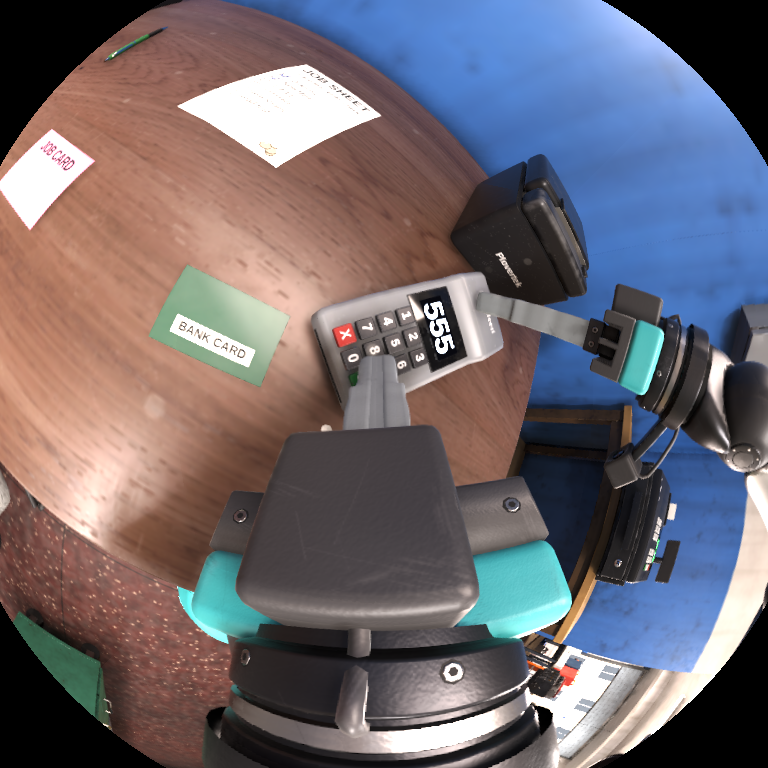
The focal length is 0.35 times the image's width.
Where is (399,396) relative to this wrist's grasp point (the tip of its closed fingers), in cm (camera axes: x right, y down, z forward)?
(1.1, 1.6, -4.8)

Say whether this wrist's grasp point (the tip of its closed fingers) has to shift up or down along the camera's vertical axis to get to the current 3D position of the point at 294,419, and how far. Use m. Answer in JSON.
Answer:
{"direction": "down", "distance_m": 0.035}

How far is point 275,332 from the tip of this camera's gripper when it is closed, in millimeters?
75

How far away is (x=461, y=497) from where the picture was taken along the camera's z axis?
58mm

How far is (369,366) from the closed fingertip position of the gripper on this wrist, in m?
0.02

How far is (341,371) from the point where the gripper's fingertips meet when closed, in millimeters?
27

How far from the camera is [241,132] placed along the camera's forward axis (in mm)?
137

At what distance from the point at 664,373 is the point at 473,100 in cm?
50.4

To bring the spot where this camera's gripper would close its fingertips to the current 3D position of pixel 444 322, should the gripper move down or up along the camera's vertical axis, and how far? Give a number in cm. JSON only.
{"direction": "up", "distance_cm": 4.0}

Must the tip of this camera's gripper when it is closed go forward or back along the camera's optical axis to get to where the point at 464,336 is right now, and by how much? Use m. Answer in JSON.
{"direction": "forward", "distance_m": 0.051}

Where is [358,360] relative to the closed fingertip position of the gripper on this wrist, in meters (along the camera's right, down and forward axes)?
(-0.014, -0.005, 0.009)

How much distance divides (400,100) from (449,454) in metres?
0.54

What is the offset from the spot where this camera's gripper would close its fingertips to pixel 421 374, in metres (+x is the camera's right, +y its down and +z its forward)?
(0.032, 0.003, 0.035)

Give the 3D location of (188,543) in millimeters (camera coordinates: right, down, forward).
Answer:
(-134, 109, 124)

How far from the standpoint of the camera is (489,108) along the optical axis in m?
0.25

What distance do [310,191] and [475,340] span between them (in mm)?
195

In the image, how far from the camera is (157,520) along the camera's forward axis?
0.11m

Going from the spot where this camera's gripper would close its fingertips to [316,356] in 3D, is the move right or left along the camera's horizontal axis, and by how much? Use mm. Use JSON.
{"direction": "left", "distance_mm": 45}

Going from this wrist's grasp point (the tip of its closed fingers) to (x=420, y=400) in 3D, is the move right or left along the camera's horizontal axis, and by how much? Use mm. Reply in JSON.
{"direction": "right", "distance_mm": 37}

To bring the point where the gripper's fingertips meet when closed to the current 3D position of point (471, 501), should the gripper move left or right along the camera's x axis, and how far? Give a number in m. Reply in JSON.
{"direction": "right", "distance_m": 0.024}
